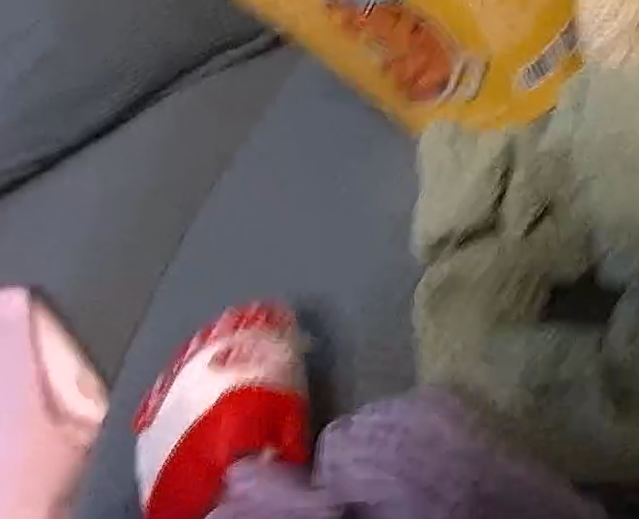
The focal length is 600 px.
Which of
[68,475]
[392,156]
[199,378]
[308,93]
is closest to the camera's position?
[199,378]

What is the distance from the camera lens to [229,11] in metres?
0.405

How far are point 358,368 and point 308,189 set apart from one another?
106mm

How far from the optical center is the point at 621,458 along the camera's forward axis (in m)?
0.096

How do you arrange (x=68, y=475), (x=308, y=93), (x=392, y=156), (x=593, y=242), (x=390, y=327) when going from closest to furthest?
(x=593, y=242)
(x=390, y=327)
(x=392, y=156)
(x=68, y=475)
(x=308, y=93)

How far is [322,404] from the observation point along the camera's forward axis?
18.6 cm

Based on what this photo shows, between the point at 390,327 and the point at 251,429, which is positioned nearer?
the point at 251,429

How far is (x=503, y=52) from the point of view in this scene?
0.581 ft

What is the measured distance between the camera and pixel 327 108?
1.004 ft

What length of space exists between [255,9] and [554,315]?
0.150 metres

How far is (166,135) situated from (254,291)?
0.221 metres

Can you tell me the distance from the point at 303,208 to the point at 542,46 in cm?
12.0

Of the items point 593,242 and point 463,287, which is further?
point 463,287

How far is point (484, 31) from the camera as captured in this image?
0.170 m

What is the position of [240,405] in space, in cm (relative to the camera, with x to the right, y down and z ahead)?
(-2.1, 3.6, 15.0)

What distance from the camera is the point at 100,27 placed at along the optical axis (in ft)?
1.410

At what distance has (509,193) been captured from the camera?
12.5cm

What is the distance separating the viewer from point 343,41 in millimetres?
188

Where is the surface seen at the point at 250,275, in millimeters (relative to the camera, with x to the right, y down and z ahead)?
(-29, 6, 254)

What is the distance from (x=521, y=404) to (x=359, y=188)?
0.142 metres

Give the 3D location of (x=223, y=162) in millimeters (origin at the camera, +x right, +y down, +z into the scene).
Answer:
(-60, -59, 361)

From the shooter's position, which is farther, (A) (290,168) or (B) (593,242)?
(A) (290,168)

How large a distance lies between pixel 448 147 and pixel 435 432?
67mm
